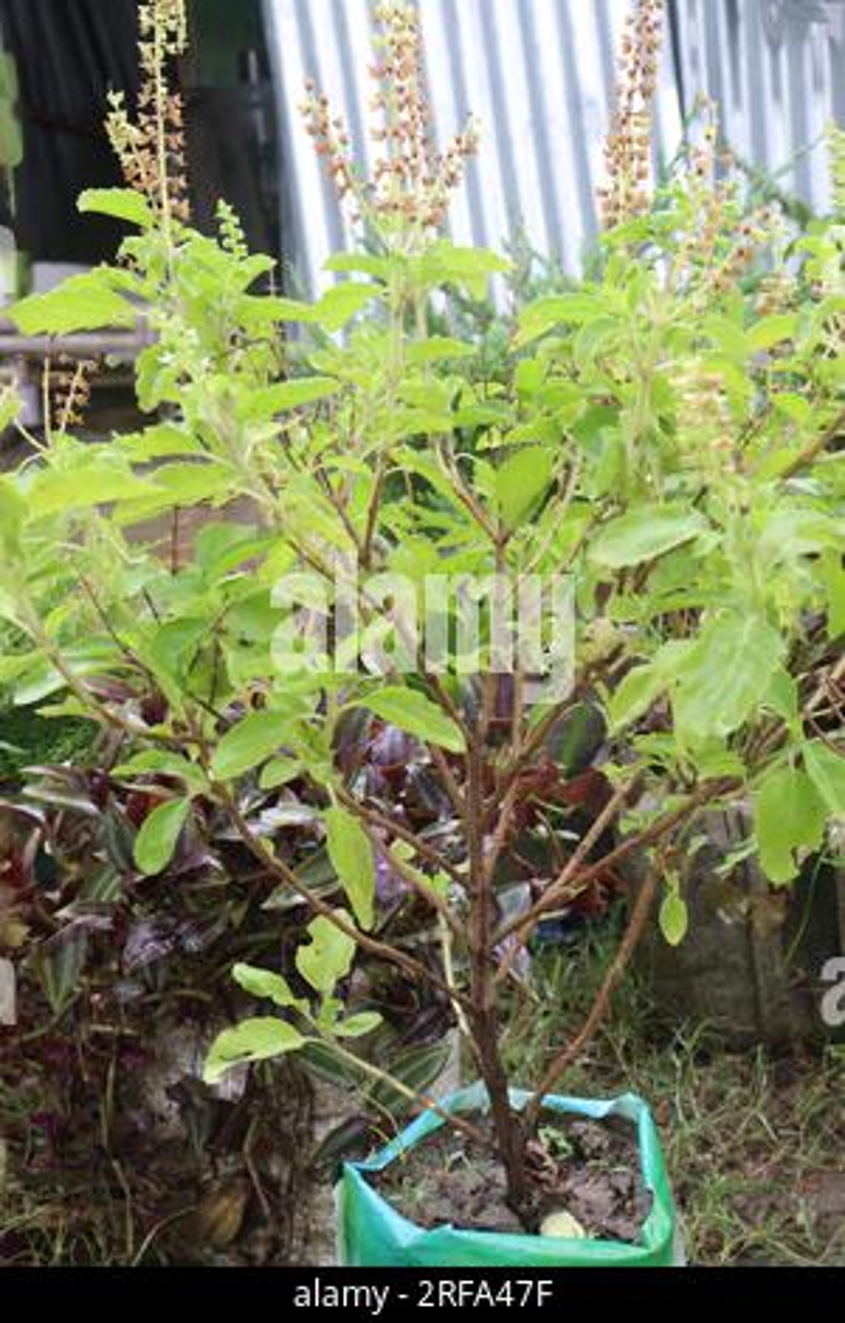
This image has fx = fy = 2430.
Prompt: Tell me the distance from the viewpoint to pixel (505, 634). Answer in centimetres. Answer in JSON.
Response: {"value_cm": 115.3}

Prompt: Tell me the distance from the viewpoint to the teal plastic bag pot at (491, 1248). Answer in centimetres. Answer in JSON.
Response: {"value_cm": 121.8}

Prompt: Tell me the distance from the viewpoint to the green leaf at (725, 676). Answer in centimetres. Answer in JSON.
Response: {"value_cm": 96.1}

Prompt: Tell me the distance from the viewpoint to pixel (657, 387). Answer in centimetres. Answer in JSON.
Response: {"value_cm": 109.8}

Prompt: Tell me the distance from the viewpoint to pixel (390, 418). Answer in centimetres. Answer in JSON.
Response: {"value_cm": 110.7}

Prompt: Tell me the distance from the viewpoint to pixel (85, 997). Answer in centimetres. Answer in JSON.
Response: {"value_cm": 154.7}

